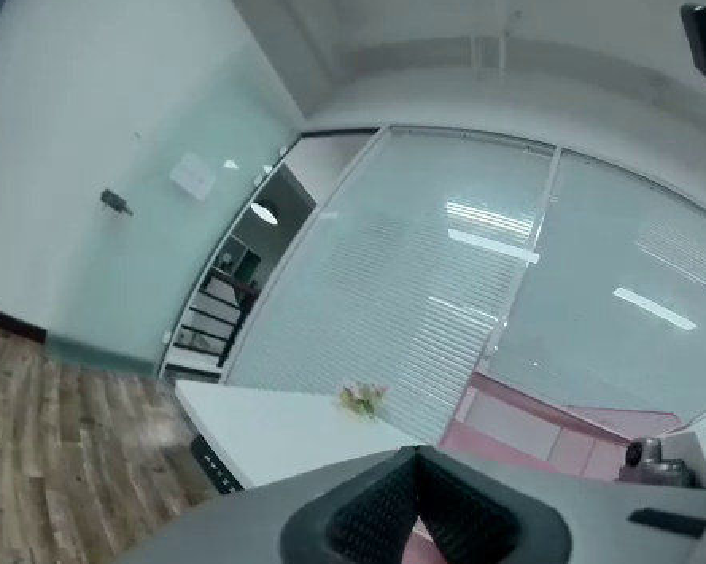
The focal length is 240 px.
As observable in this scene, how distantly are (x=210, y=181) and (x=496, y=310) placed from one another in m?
1.910

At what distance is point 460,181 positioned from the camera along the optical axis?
3.518 ft

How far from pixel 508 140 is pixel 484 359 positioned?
3.896ft

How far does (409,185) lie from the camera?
1.191 m

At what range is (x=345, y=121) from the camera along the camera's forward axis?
1.745 m

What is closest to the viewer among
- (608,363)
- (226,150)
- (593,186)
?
(608,363)

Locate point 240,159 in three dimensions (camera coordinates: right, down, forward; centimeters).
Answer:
(-84.4, -90.6, 173.1)

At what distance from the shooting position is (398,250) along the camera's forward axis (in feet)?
3.395

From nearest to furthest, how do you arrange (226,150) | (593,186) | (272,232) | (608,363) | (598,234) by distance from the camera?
(608,363)
(598,234)
(593,186)
(226,150)
(272,232)

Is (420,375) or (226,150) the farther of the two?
(226,150)

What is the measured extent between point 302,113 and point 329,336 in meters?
1.972

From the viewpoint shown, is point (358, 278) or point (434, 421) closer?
point (434, 421)

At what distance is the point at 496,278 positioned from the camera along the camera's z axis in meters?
0.790

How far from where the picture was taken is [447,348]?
759 millimetres

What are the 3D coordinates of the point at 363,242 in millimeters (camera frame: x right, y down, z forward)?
(45, -186, 1138)

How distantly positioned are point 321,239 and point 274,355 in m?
0.608

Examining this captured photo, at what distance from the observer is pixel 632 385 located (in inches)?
15.70

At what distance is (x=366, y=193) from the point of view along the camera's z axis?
4.218ft

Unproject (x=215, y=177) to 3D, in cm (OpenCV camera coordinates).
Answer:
(-97.6, -74.5, 163.5)

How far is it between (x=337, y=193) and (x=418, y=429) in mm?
1251

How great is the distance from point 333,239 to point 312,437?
3.142ft

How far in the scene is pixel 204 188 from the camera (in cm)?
160.0

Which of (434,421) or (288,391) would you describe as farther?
(288,391)
